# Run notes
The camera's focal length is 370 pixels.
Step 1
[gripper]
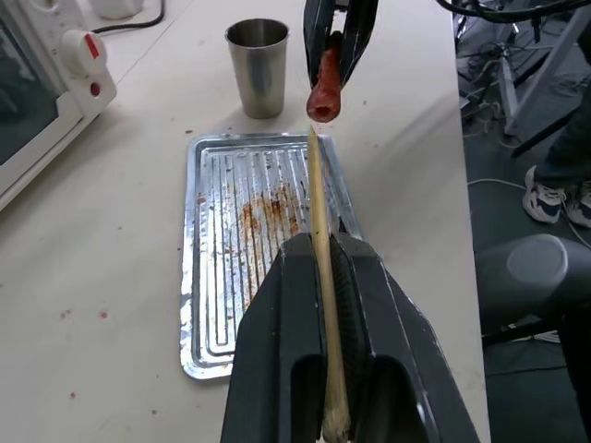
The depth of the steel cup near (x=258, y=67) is fourteen inches.
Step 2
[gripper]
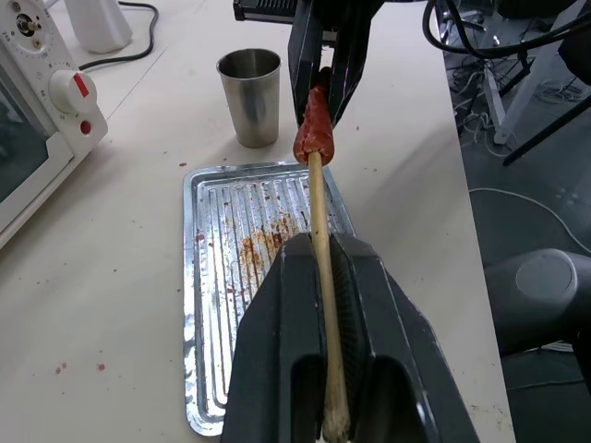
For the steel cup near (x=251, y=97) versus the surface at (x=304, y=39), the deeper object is the steel cup near (x=251, y=97).
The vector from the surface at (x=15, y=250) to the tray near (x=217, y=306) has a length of eight inches.
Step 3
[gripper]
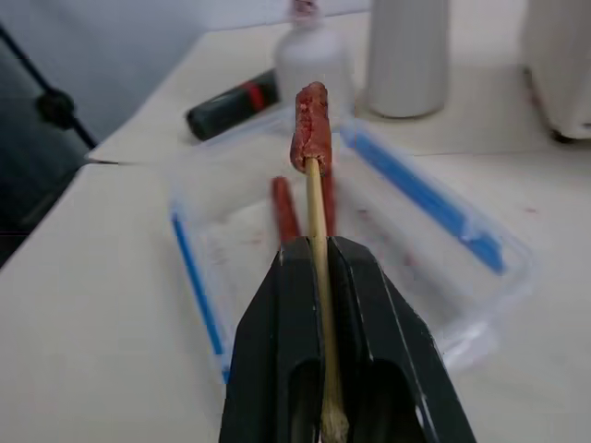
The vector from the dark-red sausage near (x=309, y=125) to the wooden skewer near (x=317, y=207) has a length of two inches.
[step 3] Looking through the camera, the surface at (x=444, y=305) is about eight inches away.
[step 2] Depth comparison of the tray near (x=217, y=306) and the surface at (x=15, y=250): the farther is the surface at (x=15, y=250).
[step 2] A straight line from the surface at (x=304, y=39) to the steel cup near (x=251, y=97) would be seven inches long.
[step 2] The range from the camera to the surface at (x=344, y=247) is three inches.
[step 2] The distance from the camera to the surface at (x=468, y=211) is twelve inches.
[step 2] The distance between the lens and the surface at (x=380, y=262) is three inches.
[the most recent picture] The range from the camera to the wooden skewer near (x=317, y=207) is four inches.
